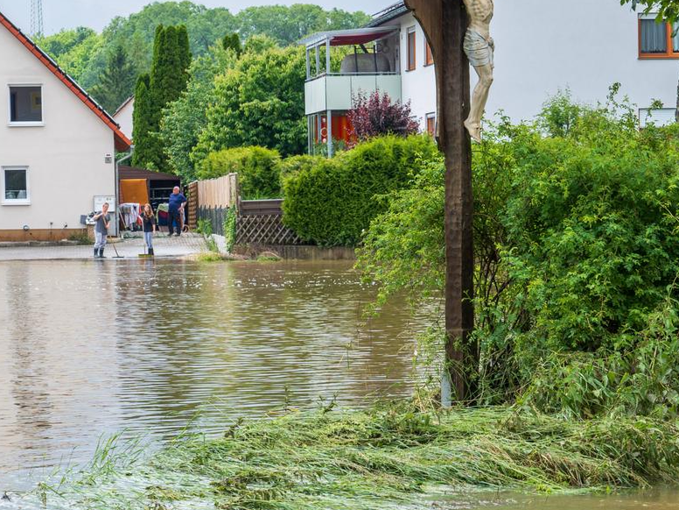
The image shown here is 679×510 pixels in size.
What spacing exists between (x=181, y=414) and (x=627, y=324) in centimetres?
368

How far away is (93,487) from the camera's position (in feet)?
27.4

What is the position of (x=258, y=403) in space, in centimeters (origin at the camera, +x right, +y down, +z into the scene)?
(-64, 118, 1175)

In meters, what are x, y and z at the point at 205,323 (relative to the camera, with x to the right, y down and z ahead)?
(-1.78, 0.91, 19.72)

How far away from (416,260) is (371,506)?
11.5 feet

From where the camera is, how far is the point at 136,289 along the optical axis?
27362 millimetres

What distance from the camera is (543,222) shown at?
402 inches

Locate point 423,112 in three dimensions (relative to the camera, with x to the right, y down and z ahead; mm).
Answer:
(2658, -4514, 47017)

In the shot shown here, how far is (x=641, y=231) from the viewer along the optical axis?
979cm

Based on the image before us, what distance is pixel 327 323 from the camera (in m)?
19.4

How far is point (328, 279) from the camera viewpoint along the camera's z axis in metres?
29.9

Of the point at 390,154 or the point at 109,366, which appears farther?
the point at 390,154

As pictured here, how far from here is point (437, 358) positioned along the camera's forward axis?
37.8 ft

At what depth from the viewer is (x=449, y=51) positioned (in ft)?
33.6

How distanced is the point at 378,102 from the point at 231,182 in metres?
5.48

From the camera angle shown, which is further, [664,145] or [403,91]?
[403,91]

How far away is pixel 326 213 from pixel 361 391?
25.3 metres

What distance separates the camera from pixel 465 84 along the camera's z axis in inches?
403

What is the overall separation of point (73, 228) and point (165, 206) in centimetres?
1558

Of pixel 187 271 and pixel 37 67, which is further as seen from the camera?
pixel 37 67

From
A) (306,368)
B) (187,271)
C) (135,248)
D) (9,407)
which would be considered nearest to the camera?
(9,407)

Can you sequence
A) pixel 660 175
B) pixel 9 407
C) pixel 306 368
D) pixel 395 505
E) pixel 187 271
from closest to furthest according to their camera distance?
pixel 395 505 < pixel 660 175 < pixel 9 407 < pixel 306 368 < pixel 187 271

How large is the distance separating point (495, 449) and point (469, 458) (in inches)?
7.9
